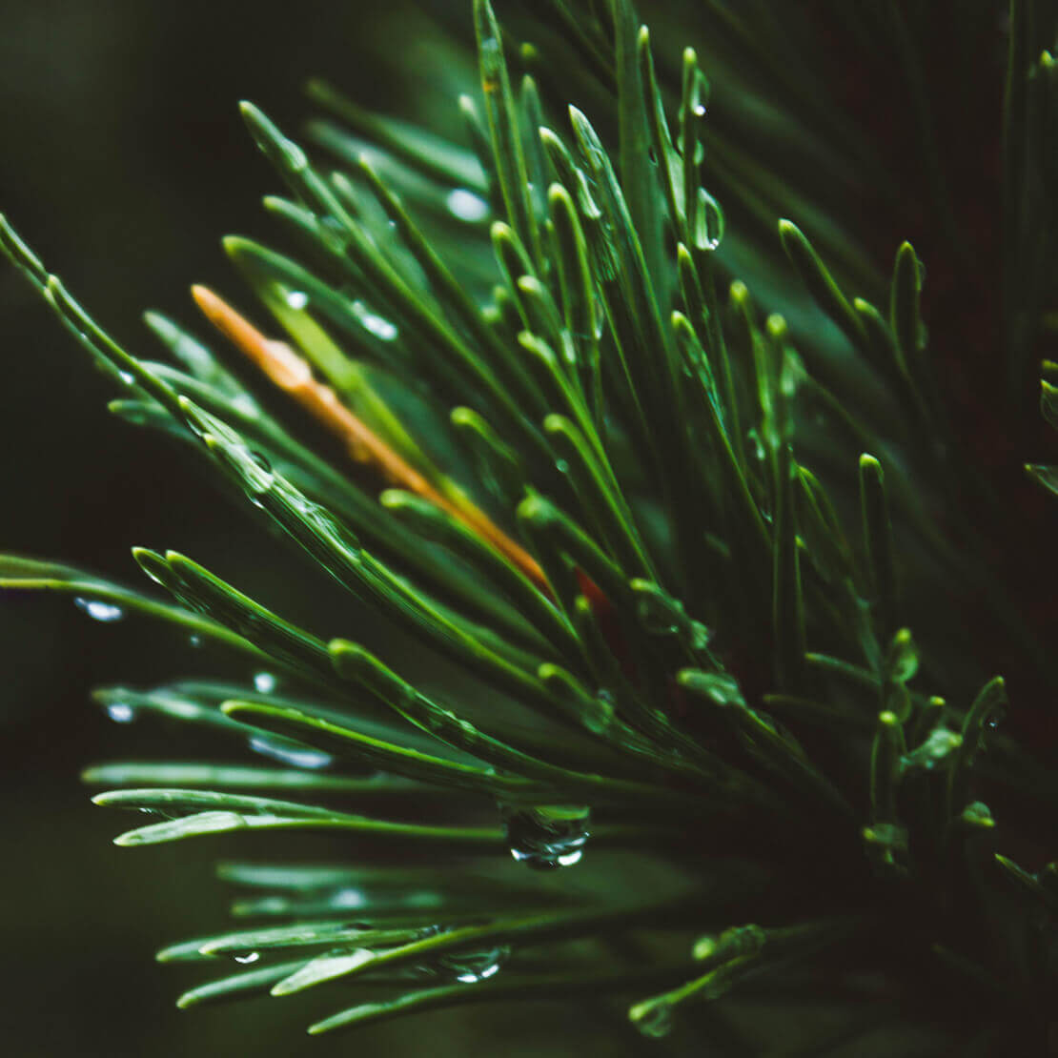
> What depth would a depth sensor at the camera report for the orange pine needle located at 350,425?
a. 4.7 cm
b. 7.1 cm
b
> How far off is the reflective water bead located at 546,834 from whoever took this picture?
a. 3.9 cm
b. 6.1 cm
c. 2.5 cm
b
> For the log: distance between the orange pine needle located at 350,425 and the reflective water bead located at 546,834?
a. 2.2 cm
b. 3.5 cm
a
